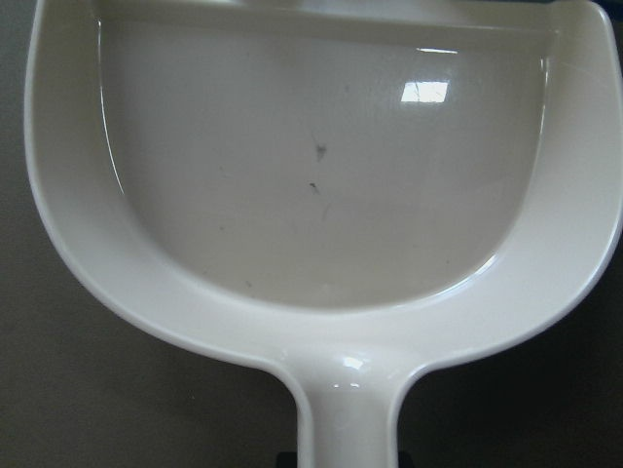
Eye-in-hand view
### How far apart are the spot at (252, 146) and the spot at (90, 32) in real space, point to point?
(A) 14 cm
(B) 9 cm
B

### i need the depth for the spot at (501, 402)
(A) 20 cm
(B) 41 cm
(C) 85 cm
A

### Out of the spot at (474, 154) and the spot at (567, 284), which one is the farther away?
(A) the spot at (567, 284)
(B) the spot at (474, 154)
B

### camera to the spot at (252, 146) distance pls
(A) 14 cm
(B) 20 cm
B

